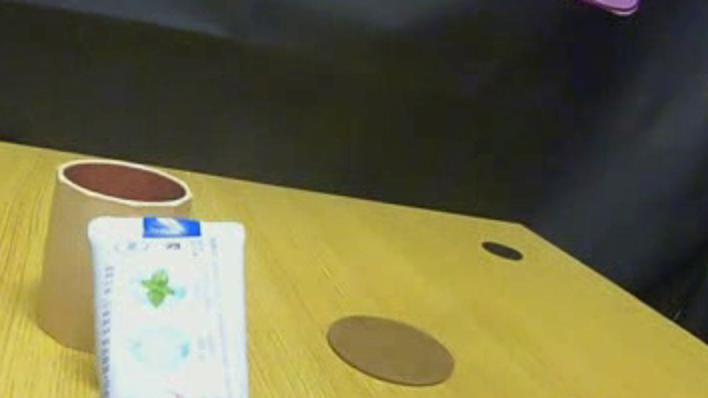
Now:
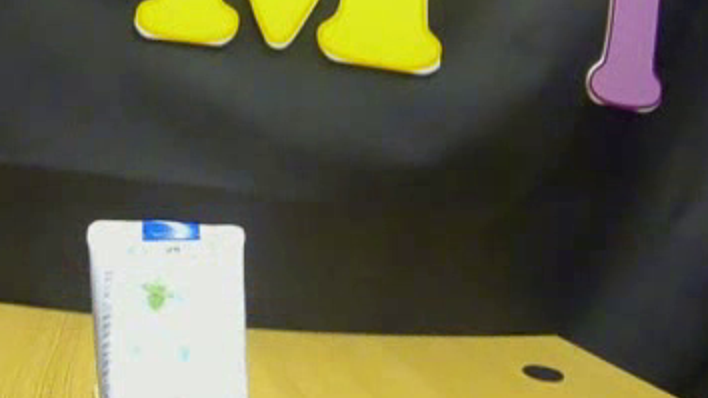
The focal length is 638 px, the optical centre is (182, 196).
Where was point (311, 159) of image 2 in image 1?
[286, 17]
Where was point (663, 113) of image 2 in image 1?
[640, 20]
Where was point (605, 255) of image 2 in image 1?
[573, 145]
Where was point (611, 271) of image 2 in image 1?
[578, 161]
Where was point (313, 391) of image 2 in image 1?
[279, 244]
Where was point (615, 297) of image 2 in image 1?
[581, 186]
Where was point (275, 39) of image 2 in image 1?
out of view
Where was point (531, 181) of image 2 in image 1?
[501, 63]
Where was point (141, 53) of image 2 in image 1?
out of view
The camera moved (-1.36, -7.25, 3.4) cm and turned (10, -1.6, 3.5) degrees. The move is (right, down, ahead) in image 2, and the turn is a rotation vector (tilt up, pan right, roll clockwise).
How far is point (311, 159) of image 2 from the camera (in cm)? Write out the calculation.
Match in image 1: (286, 17)
Lens distortion: too large to triangulate
Estimated depth ≈ 72.7 cm
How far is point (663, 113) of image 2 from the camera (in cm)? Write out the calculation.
Match in image 1: (640, 20)
Lens distortion: too large to triangulate
Estimated depth ≈ 75.0 cm
